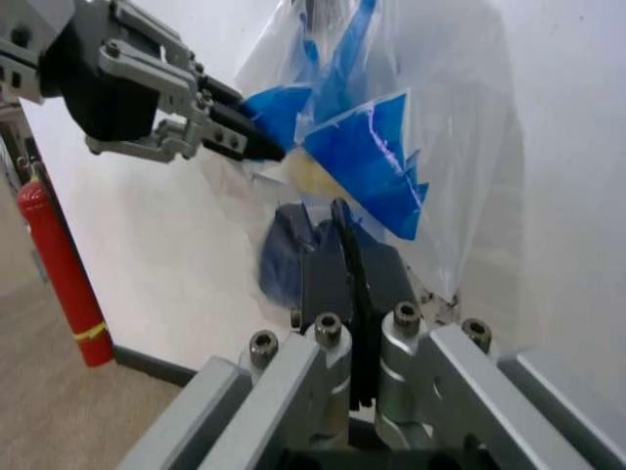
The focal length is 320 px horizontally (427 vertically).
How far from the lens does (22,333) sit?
1199mm

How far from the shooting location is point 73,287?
0.883 m

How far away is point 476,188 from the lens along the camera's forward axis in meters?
0.362

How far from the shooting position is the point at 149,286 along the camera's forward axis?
73.6cm

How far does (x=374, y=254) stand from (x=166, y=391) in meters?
0.845

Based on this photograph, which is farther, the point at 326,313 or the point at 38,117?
the point at 38,117

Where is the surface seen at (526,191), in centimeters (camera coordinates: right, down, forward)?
(23.8, -3.8, 34.8)

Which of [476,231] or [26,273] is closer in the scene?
[476,231]

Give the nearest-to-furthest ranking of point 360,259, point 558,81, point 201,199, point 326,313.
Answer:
point 326,313 → point 360,259 → point 558,81 → point 201,199

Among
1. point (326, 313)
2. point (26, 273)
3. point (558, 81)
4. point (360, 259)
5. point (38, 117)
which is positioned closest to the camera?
point (326, 313)

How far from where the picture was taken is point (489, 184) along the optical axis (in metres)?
0.360

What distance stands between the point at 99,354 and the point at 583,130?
3.775ft

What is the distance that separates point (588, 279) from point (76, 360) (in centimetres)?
125.3

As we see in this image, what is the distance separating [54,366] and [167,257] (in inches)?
26.04

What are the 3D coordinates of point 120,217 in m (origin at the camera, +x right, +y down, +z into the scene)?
(-0.420, -0.033, 0.699)

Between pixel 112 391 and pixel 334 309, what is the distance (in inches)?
38.41

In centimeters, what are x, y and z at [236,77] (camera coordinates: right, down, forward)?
(-10.6, -17.0, 45.2)

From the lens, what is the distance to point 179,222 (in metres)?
0.616

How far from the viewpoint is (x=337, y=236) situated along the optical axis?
0.128 m

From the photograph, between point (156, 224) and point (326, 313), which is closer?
point (326, 313)

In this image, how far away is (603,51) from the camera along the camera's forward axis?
28.9cm

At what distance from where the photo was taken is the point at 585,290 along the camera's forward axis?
1.157ft

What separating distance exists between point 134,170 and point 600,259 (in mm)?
729
